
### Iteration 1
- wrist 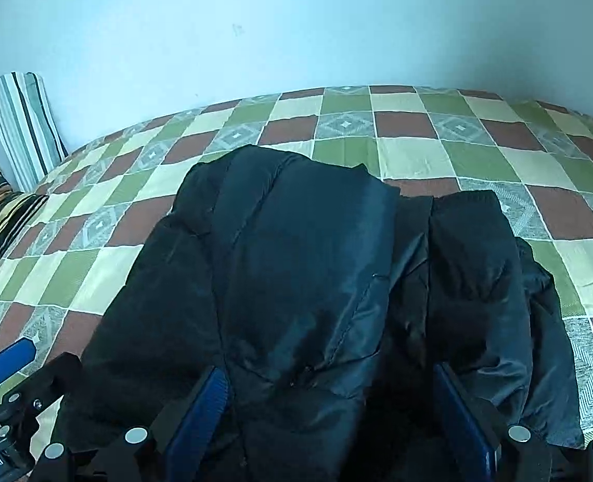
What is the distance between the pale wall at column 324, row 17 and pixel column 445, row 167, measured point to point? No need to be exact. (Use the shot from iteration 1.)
47cm
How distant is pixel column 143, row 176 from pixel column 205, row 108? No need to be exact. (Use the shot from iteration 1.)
29cm

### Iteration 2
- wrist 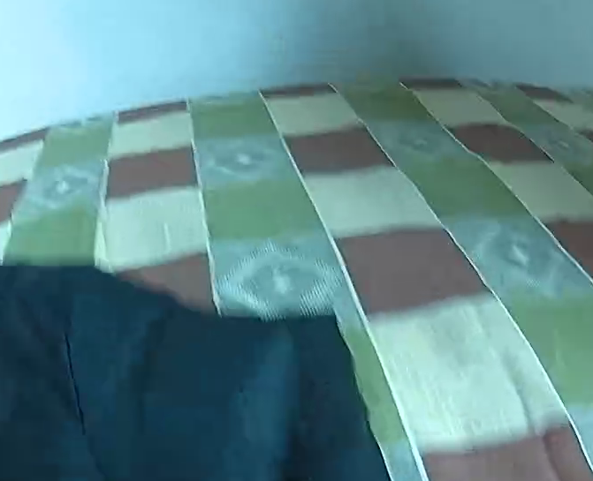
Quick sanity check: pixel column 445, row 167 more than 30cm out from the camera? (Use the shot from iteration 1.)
yes
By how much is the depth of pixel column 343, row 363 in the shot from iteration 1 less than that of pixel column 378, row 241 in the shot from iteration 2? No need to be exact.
31cm
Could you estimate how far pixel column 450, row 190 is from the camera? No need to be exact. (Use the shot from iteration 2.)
50cm
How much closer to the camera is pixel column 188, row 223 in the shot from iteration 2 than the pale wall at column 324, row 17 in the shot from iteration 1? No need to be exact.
11cm
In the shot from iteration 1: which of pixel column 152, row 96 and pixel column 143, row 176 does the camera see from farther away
pixel column 152, row 96
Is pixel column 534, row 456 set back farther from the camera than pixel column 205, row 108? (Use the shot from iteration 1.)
no
